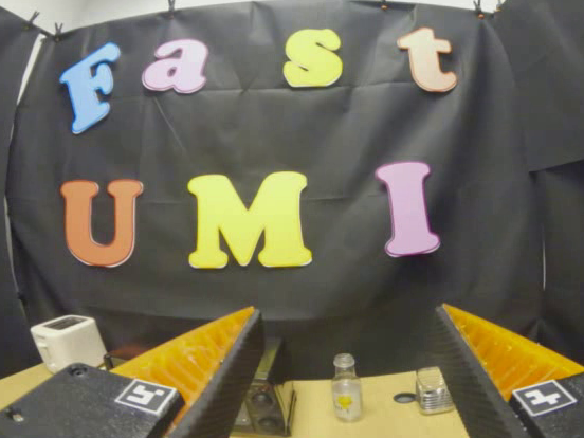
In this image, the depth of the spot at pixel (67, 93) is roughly 39.4 in.
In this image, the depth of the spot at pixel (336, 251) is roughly 37.5 in.
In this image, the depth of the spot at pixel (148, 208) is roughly 38.9 in.
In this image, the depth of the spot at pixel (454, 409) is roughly 22.5 in.
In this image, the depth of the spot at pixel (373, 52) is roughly 38.9 in.
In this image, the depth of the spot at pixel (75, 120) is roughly 38.6 in.
